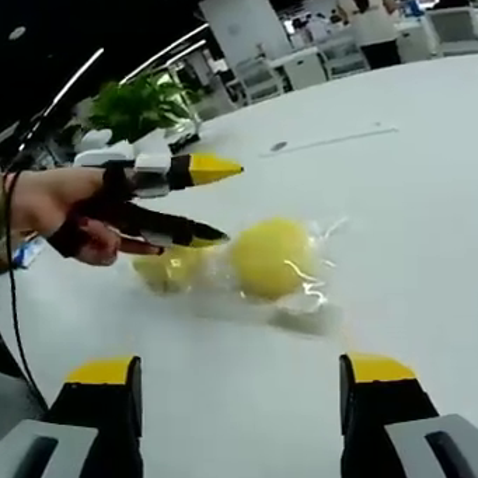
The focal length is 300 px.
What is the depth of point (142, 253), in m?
0.318
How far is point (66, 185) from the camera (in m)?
0.247
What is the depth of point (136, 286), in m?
0.405
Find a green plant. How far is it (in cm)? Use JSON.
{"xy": [140, 107], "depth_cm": 75.9}
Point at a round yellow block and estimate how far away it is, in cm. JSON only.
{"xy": [271, 255], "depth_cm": 25.8}
